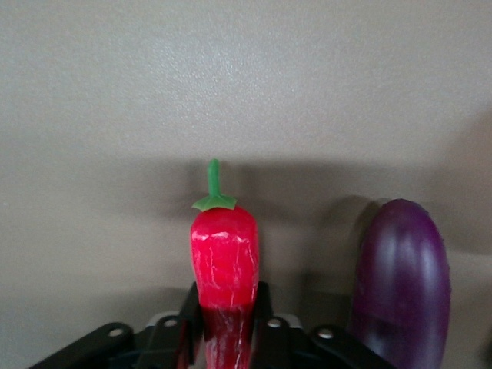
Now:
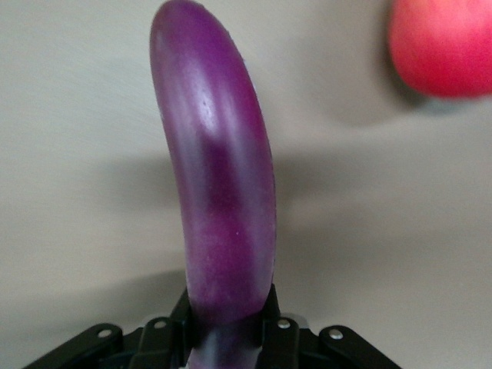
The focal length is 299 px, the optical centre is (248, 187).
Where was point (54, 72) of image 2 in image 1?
[167, 127]
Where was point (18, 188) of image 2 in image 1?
[97, 235]
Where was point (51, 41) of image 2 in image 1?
[174, 96]
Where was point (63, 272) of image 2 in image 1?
hidden
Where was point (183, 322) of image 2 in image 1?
on the gripper
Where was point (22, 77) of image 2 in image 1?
[134, 126]
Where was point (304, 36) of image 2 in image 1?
[450, 145]
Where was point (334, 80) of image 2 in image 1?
[471, 200]
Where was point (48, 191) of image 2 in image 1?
[126, 245]
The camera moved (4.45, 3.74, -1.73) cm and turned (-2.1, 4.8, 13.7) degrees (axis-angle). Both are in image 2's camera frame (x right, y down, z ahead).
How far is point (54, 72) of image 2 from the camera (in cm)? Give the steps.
Match in image 1: (167, 127)
Lens distortion: small
With the camera's turn undone = (167, 127) rotated by (2.1, -4.8, -13.7) degrees = (125, 138)
Parallax in x = 125 - 54 = 71 px
Pixels from centre = 125 - 248 = -123 px
Depth = (focal length * move right - pixels from centre * move ahead) / parallax = (299 * 4.45 - (-123) * (-1.73)) / 71 = (1330.55 - 212.79) / 71 = 1117.76 / 71 = 15.7 cm
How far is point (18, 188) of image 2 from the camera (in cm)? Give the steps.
Match in image 1: (97, 235)
Lens distortion: small
With the camera's turn undone = (97, 235) rotated by (2.1, -4.8, -13.7) degrees = (81, 265)
Parallax in y = 265 - 188 = 77 px
Pixels from centre = 265 - 187 = 78 px
Depth = (focal length * move down - pixels from centre * move ahead) / parallax = (299 * 3.74 - 78 * (-1.73)) / 77 = (1118.26 - (-134.94)) / 77 = 1253.2 / 77 = 16.3 cm
